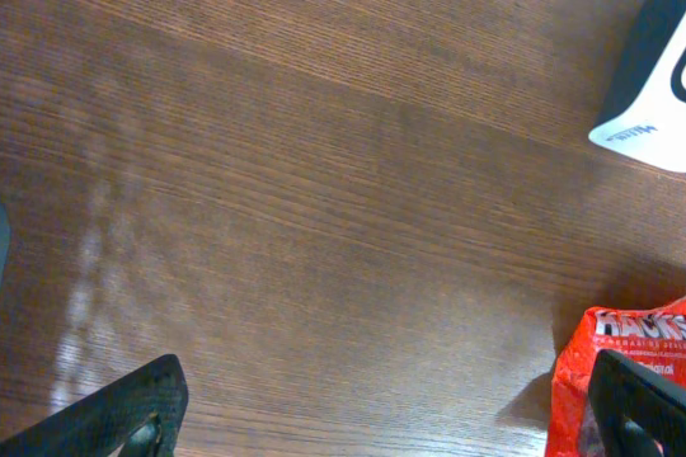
- How far forward is the glossy red plastic snack bag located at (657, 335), measured from the fingertips along where the gripper points? Answer in meters.
- 0.155 m
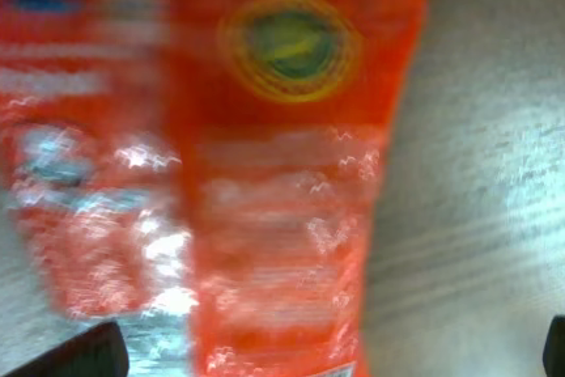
- How far forward is the glossy red plastic snack bag located at (294, 25), measured from the fingertips along where the gripper points? Answer in meters.
- 0.049 m
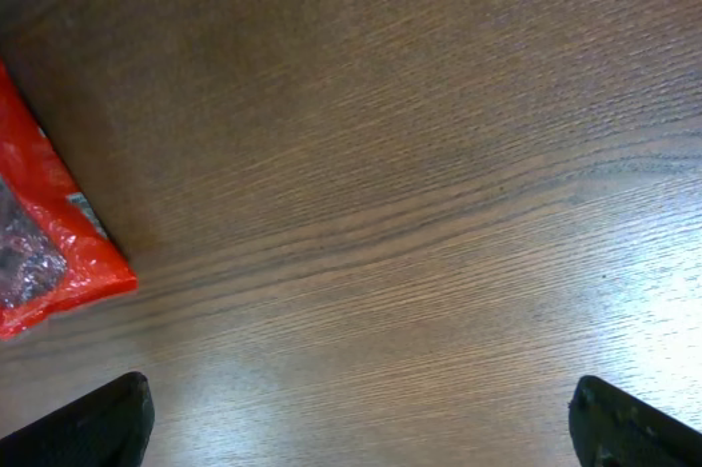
- How far forward is the red bag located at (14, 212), measured from the fingertips along where the gripper points? Answer in meters.
- 0.147 m
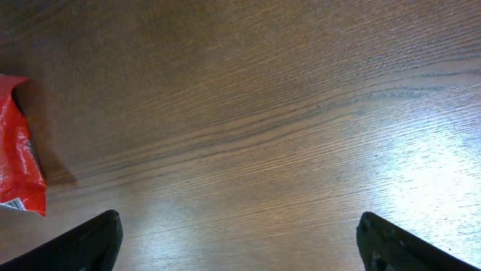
- How far forward is the glossy red plastic snack bag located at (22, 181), measured from the fingertips along where the gripper points? Answer in meters.
- 0.154 m
